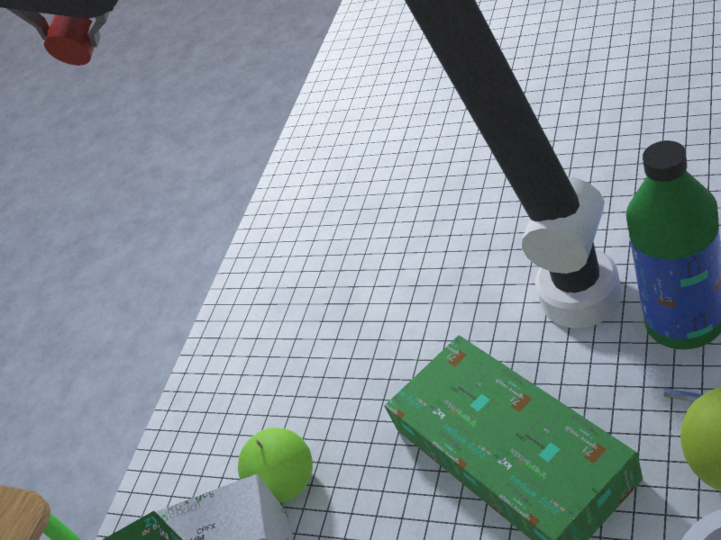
Query: Work out which of the cylinder at <69, 40> and point <67, 276> is closer to the camera. Answer in a sentence.
Result: Of the cylinder at <69, 40> and point <67, 276>, the shallower in depth is the cylinder at <69, 40>.
Query: Tell me the depth offset from point <507, 484> to point <599, 245>. Answer in a sentence.
Result: In this image, point <599, 245> is behind point <507, 484> by roughly 18.5 cm.
Query: Estimate the distance from the camera to the box at <515, 445>. Answer in a sentence.
Result: From the lens, the box at <515, 445> is about 71.5 cm away.
Query: distance from camera to the bottle at <676, 250>? Answer in a sentence.
Result: Measured from the camera, the bottle at <676, 250> is 68.5 cm away.
Query: does point <485, 98> exceed 30 cm in distance from the camera
Result: yes
